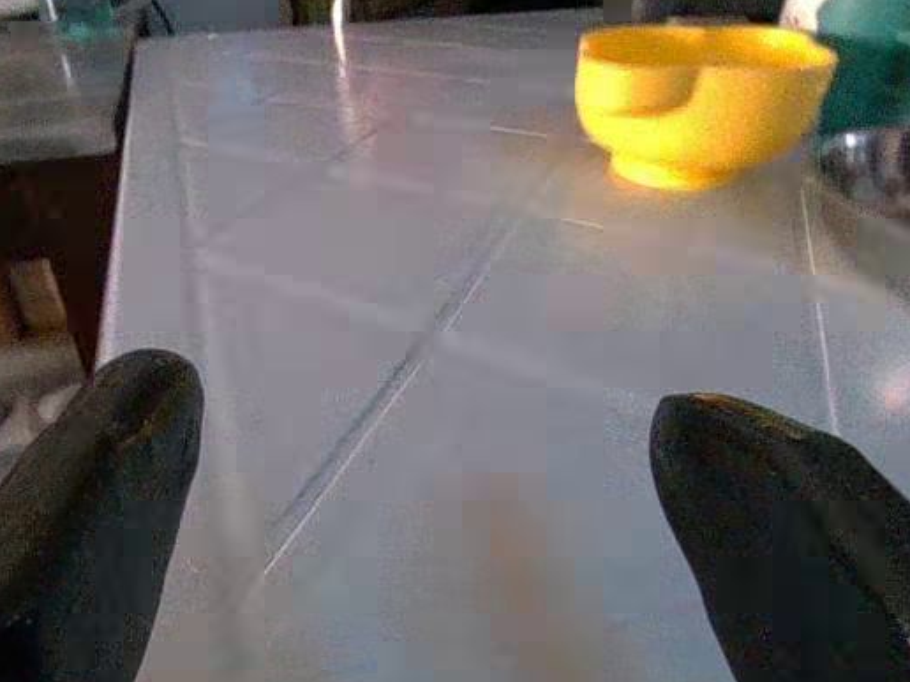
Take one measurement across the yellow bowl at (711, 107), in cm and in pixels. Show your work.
True span ≈ 9.3 cm
Edges: (577, 106), (817, 109)
Span in the image = √((817 − 577)² + (109 − 106)²) = 240 px
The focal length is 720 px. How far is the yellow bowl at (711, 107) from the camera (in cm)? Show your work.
Distance = focal length × true span ÷ span in the image = 720 × 9.3 ÷ 240 = 27.9 cm
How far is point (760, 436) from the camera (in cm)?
8.2
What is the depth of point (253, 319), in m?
0.234
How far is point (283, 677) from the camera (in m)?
0.126
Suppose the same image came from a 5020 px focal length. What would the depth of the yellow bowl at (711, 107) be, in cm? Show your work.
Distance = focal length × true span ÷ span in the image = 5020 × 9.3 ÷ 240 = 194.5 cm
